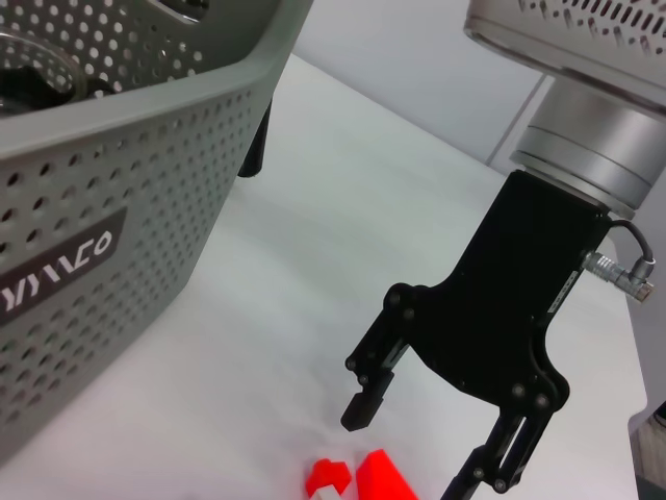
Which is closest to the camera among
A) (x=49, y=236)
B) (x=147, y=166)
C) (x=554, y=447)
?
(x=49, y=236)

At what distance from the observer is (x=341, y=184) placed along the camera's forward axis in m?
0.605

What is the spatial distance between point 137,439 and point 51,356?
0.072 metres

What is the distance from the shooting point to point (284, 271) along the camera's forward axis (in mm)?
438

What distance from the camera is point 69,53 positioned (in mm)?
374

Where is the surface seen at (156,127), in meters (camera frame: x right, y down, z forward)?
(-0.053, -0.040, 0.200)

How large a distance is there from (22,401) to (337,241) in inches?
12.35

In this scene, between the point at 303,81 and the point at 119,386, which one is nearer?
the point at 119,386

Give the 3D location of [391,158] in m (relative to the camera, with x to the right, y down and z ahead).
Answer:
(0.076, -0.111, 0.729)

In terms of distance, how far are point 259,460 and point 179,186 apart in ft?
0.440

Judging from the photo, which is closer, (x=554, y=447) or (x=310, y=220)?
(x=554, y=447)

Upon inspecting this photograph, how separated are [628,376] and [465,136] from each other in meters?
0.435

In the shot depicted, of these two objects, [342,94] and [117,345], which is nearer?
[117,345]

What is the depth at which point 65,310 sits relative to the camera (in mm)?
213

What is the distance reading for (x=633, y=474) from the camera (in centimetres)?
42.6

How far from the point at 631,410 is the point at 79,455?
0.412 m

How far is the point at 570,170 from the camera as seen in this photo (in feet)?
0.778

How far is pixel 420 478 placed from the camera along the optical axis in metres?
0.333

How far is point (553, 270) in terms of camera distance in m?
0.243

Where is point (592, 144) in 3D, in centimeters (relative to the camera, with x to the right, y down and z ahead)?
(9.7, -4.0, 23.4)

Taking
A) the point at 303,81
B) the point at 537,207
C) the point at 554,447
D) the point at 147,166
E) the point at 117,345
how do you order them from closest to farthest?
the point at 147,166
the point at 537,207
the point at 117,345
the point at 554,447
the point at 303,81

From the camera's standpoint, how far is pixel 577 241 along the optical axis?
9.36 inches

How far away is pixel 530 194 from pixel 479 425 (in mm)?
197
